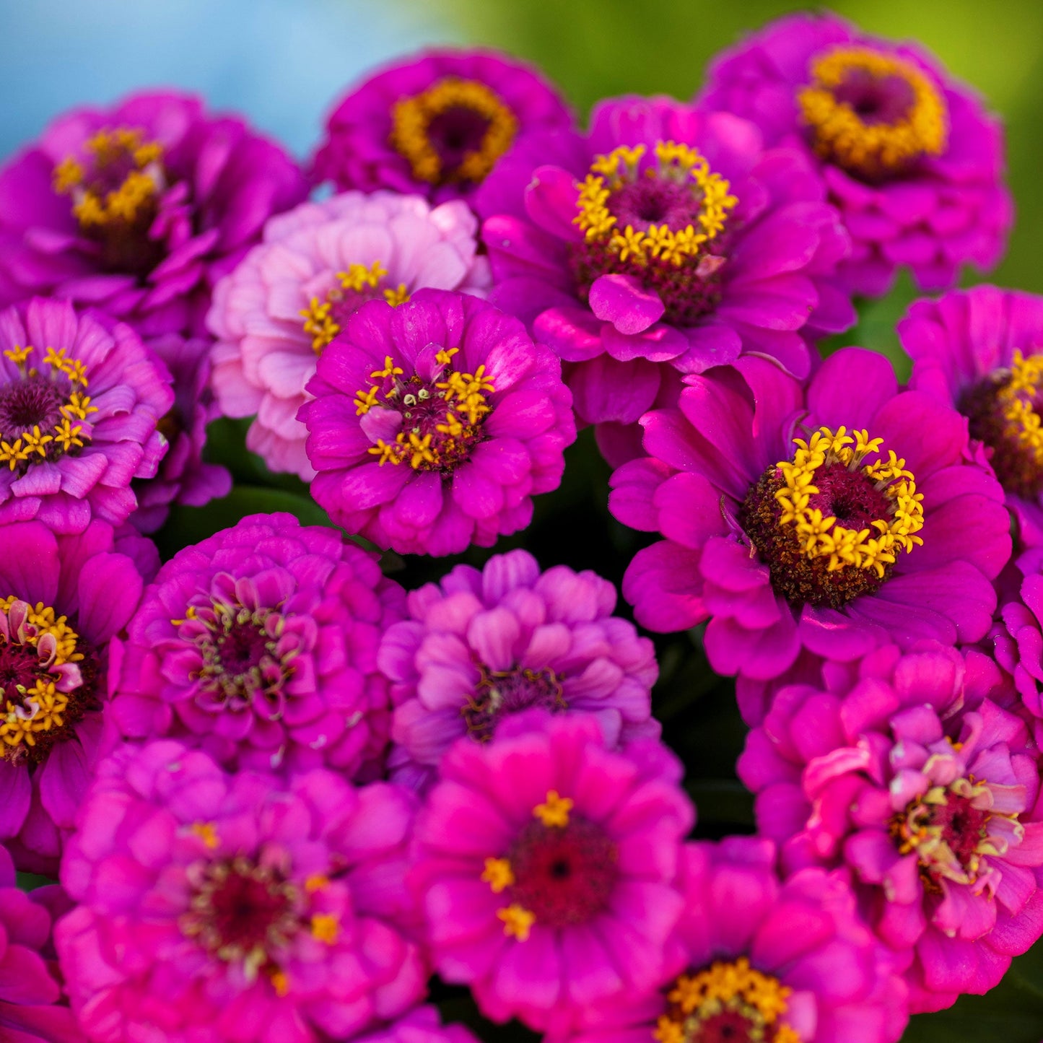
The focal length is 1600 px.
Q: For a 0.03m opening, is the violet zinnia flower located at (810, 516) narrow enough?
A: no
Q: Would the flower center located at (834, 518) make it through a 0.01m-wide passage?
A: no
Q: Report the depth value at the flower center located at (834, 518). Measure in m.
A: about 0.213m
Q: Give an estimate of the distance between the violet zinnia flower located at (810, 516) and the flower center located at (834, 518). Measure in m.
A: about 0.003m
